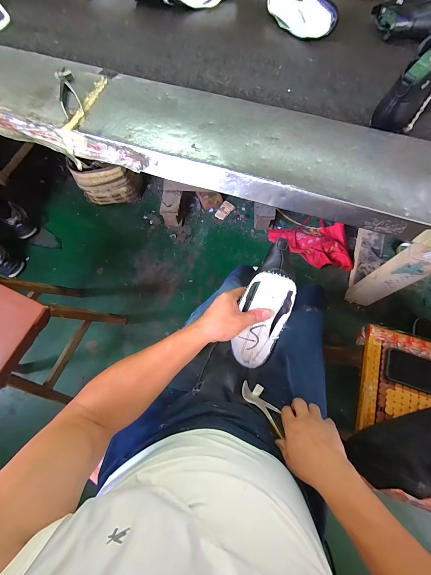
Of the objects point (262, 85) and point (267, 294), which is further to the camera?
point (262, 85)

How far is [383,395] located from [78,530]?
0.632 metres

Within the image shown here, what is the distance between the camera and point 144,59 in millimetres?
726

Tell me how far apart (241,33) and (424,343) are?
3.466ft

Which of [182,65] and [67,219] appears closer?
[182,65]

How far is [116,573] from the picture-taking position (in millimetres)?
184

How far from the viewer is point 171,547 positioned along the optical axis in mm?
218

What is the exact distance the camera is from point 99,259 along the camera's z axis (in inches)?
48.61

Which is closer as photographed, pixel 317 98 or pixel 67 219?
pixel 317 98

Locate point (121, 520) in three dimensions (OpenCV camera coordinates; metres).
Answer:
(-0.086, 0.214, 0.222)

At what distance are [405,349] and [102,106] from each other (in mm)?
975

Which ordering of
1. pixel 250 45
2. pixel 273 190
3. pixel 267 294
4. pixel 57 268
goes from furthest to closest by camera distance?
pixel 57 268 > pixel 250 45 > pixel 273 190 > pixel 267 294

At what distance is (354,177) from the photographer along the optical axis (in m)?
0.496

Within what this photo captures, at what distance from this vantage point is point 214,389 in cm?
49.3

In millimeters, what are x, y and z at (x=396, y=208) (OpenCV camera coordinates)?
(350, -153, 470)

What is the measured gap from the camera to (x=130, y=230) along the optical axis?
4.206ft

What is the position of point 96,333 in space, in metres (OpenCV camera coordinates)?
(-0.533, 0.208, 1.087)

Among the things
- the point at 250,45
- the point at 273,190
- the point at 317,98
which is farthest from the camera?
the point at 250,45

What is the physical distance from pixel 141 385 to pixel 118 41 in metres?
1.013

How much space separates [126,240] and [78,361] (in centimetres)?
62.0

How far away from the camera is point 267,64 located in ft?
2.294

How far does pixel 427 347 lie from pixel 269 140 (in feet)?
2.092

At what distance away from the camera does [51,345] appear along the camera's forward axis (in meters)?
1.056
